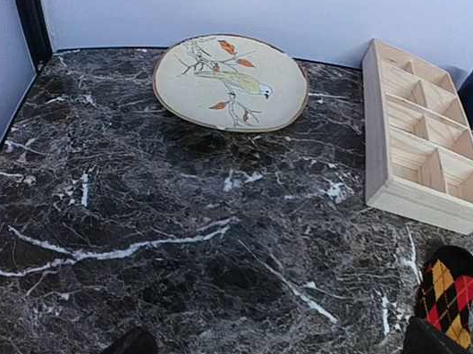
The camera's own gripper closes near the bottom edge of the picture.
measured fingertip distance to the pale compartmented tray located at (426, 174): 13.0 inches
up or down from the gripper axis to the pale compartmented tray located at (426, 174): down
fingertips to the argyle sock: 11.6 inches
